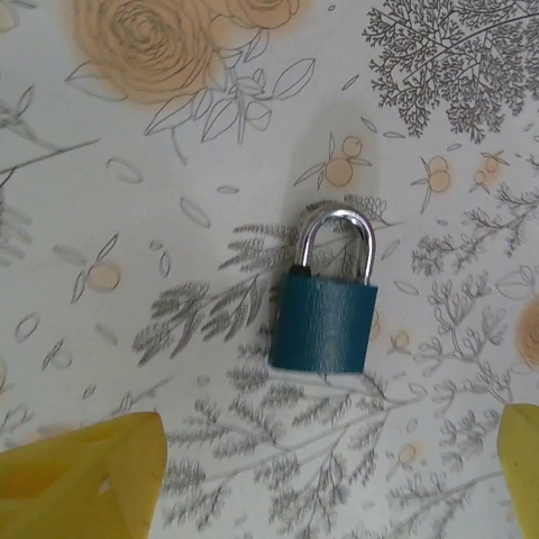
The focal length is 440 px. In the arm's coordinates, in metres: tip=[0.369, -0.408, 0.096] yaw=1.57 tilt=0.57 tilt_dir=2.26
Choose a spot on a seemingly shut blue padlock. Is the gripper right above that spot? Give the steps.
Seemingly shut blue padlock: at (322, 316)
Going straight down, the gripper lands at: (240, 347)
Gap right in the image: about 0.026 m
Gap up in the image: about 0.012 m
Image right, in the arm's axes = (cos(yaw), sin(yaw)) = (cos(1.57), sin(1.57)) = (0.001, 1.000)
Image up, in the arm's axes = (-sin(yaw), cos(yaw)) = (-1.000, 0.001)
Move = gap right * image right + gap up * image up = 0.026 * (0.001, 1.000) + 0.012 * (-1.000, 0.001) = (-0.012, 0.026) m
New position = tip + move = (0.369, -0.408) + (-0.012, 0.026) = (0.357, -0.382) m
Length of the move = sqrt((-0.012)^2 + 0.026^2) = 0.029 m
Lined up (within 0.02 m)? 0.029 >= 0.02, so no
